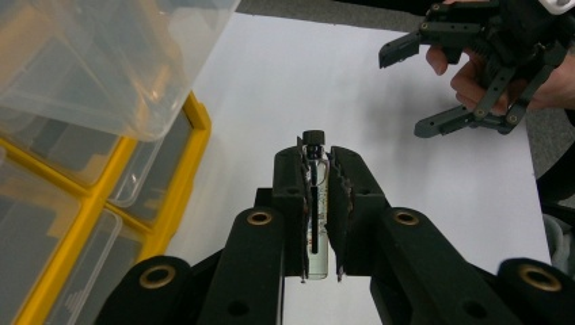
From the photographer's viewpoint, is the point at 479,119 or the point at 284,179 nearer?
the point at 284,179

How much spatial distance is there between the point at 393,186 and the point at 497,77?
0.14 m

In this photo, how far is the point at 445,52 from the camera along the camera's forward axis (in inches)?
10.94

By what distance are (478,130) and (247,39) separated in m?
0.33

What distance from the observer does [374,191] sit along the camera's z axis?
0.256ft

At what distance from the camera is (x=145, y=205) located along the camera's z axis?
10.14 inches

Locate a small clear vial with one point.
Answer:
[316, 224]

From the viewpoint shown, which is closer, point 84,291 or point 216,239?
point 84,291

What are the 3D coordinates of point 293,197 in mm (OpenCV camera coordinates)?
(2, 9, 79)

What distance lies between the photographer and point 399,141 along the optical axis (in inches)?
13.57

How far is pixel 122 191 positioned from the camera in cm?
21.1

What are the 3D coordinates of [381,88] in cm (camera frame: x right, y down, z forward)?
(12.2, -9.7, 38.2)

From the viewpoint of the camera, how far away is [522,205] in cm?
30.6

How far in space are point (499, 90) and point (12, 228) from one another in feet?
1.08

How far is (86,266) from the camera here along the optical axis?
7.46 inches

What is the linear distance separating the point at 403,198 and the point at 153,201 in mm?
250

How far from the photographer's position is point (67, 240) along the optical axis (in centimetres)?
17.9

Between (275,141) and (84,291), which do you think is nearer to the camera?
(84,291)
